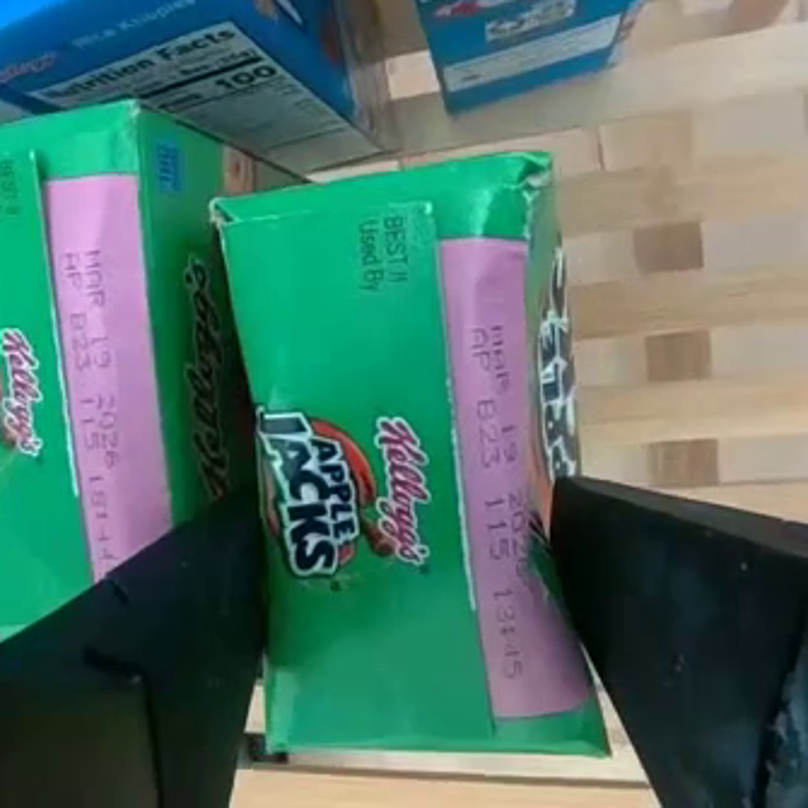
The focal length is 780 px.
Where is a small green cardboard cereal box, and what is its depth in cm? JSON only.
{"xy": [396, 268], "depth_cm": 8.9}
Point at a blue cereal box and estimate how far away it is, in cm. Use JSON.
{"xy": [527, 1], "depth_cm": 12.8}
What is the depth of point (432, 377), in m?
0.089
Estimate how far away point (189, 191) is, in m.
0.105
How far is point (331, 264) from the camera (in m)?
0.091
